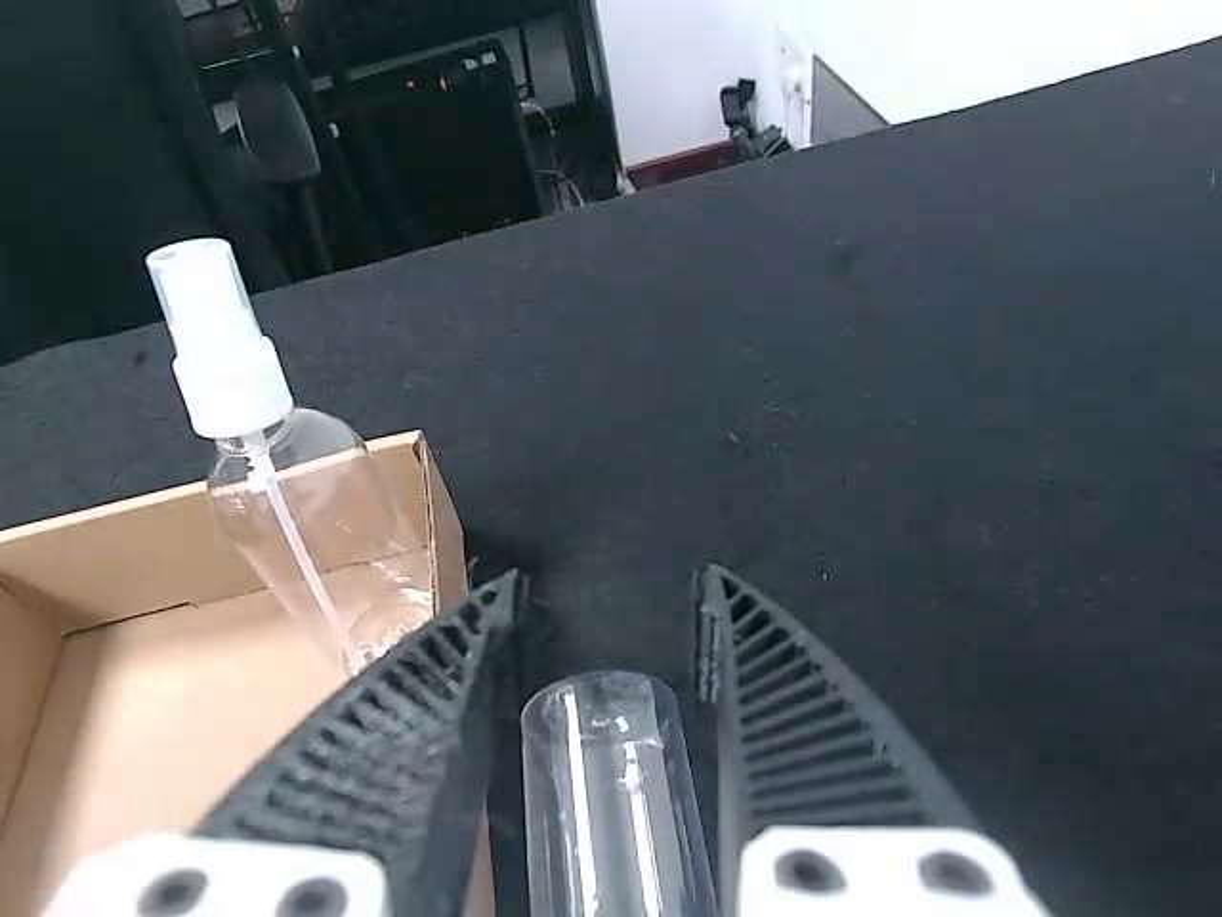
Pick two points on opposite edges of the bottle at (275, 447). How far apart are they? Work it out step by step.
Real size ≈ 3.2 cm
Edges: (208, 494), (323, 415)
Size in the image = √((323 - 208)² + (494 - 415)²) = 140 px
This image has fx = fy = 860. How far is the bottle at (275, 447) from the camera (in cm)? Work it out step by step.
Distance from the camera = focal length · real size / size in the image = 860 · 3.2 / 140 = 19.7 cm
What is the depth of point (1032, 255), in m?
0.332
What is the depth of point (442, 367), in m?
0.357
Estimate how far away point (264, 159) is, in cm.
75.2
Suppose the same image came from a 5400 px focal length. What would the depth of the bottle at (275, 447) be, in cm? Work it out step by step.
Distance from the camera = focal length · real size / size in the image = 5400 · 3.2 / 140 = 123.4 cm
